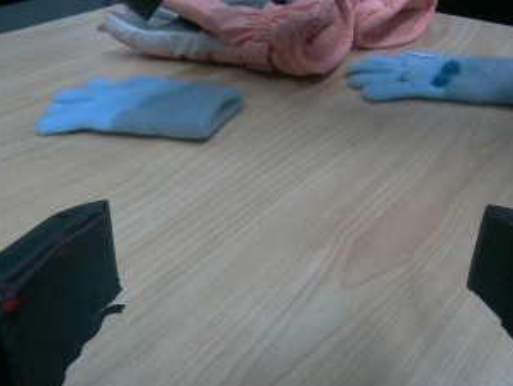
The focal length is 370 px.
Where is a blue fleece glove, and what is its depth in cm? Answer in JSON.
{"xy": [145, 106], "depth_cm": 24.1}
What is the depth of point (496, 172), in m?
0.195
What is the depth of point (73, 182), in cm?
20.2
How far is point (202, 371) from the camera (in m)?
0.122
